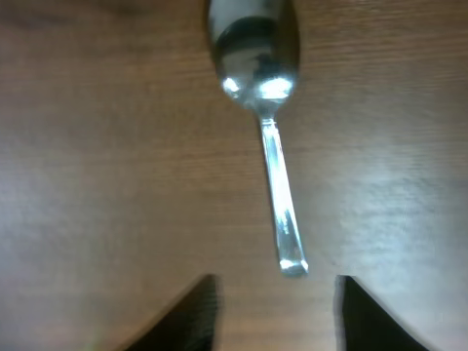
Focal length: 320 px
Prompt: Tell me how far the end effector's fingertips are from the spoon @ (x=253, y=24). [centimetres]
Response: about 11.4 cm

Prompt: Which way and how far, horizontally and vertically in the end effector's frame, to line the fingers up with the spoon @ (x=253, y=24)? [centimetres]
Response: left 1.0 cm and up 7.3 cm

